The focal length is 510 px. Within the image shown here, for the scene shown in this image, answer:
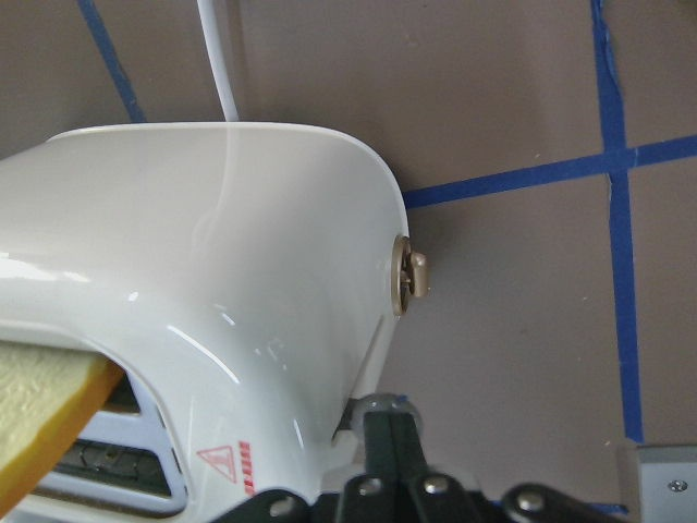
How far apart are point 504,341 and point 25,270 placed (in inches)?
9.64

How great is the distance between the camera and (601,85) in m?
0.23

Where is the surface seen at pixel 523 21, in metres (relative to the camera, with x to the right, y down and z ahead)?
(0.076, -0.106, 0.222)

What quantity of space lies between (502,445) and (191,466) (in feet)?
0.79

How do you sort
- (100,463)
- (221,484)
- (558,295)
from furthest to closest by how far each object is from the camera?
(558,295)
(100,463)
(221,484)

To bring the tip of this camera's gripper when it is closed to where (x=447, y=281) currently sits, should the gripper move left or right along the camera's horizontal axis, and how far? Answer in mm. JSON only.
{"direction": "right", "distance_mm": 44}

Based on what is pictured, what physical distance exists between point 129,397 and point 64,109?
0.22m

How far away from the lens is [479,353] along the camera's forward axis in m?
0.31

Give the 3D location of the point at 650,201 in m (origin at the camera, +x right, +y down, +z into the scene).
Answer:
(0.144, -0.029, 0.243)

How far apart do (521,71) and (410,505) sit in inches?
7.74

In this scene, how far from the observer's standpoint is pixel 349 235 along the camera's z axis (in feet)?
0.64

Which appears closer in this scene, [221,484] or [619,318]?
[221,484]

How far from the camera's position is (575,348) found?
291 millimetres

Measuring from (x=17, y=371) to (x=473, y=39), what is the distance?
0.737ft

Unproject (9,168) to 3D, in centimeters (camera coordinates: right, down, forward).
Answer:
(-15.2, -4.1, 22.4)

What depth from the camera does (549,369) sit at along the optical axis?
30.2 cm

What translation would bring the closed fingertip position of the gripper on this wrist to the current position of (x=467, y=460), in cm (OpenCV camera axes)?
(7.0, 8.1, 19.3)

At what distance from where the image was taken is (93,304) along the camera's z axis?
14.2cm

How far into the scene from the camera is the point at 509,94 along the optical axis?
9.35 inches

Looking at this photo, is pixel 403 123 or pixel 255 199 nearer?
pixel 255 199

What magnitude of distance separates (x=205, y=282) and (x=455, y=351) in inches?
8.08

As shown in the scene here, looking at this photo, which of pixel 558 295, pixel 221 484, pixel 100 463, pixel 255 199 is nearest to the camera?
pixel 221 484

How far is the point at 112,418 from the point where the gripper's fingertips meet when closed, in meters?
0.09

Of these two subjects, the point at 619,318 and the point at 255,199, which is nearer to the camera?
the point at 255,199

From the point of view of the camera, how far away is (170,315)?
13.8 cm

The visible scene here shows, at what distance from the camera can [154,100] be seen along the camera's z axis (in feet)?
0.94

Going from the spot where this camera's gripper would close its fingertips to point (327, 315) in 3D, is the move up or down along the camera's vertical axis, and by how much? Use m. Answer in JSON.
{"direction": "up", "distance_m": 0.040}
